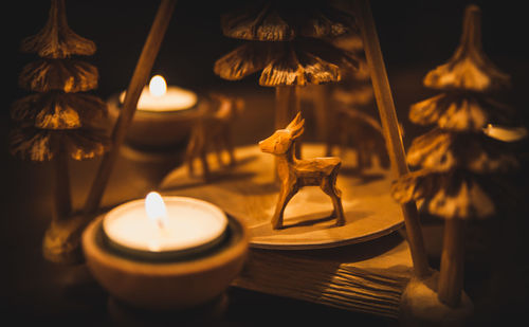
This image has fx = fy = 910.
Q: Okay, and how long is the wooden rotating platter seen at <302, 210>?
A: 9.7 cm
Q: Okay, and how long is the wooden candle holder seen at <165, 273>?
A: 4.4 cm
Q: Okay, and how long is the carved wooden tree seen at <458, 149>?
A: 9.4 cm
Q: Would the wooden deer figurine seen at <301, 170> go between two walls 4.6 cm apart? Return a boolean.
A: true
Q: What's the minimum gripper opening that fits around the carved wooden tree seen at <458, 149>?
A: 3.2 cm
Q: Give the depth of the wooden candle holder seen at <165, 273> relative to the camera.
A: 26.7 cm
